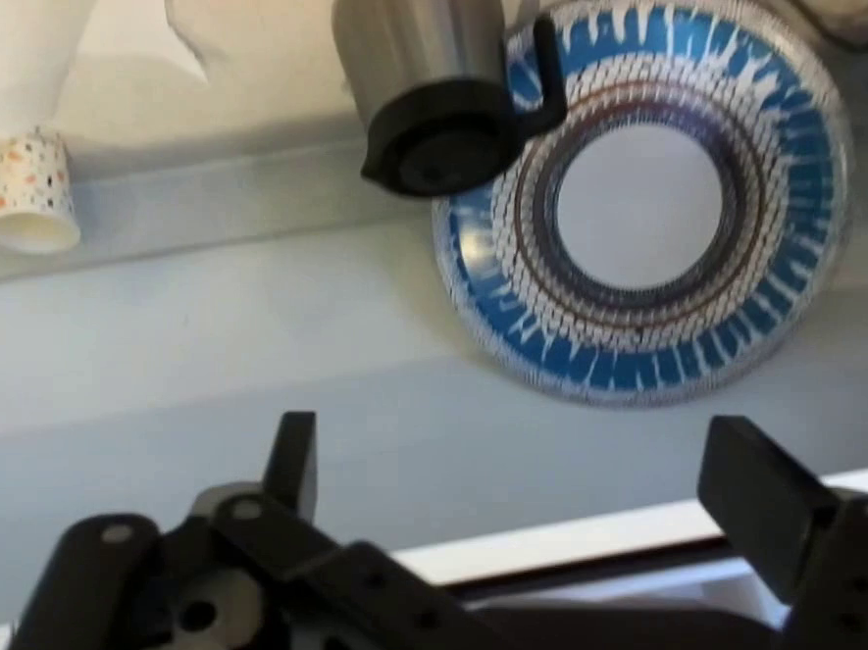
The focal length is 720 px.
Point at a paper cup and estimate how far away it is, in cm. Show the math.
Pixel: (33, 226)
Edges: (17, 138), (37, 253)
Apparent span = √((37 − 17)² + (253 − 138)²) = 117 px
Actual span ≈ 12.9 cm
Depth = focal length × actual span ÷ apparent span = 720 × 12.9 ÷ 117 = 79.4 cm
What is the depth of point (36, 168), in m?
0.803
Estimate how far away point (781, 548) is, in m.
0.131
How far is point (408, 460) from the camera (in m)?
0.770
